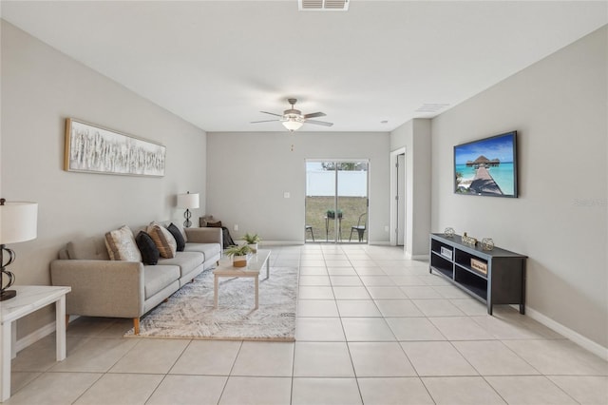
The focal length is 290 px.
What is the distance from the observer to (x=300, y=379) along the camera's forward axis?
6.88 ft

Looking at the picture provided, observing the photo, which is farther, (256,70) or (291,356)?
(256,70)

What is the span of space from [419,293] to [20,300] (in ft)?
13.1

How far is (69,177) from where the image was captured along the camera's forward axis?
2977 mm

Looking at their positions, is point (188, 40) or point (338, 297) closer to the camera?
point (188, 40)

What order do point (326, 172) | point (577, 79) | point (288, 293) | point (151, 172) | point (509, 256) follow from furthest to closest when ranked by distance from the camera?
point (326, 172)
point (151, 172)
point (288, 293)
point (509, 256)
point (577, 79)

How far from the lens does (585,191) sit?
8.36 ft

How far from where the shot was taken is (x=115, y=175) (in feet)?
12.0

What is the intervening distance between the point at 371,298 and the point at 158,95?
4.07 m

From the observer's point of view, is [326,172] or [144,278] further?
[326,172]

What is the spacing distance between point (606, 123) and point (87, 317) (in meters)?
5.19

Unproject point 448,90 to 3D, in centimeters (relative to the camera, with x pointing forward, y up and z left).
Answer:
(394, 151, -196)

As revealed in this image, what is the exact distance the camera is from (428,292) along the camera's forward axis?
12.7 feet

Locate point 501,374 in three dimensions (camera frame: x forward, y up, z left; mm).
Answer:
(2172, -1282, -1473)

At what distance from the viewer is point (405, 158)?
6.15 metres

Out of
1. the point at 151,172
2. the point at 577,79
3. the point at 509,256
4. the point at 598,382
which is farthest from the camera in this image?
the point at 151,172

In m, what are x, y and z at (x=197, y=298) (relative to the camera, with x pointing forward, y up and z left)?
(3.60, -1.18, 1.32)

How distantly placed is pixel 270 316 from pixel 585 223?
3.06 metres

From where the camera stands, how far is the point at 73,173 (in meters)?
3.03

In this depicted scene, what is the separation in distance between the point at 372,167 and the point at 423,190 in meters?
1.62

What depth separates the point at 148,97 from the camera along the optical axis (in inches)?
168

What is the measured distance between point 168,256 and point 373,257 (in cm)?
379

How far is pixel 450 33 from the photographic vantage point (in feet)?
8.16
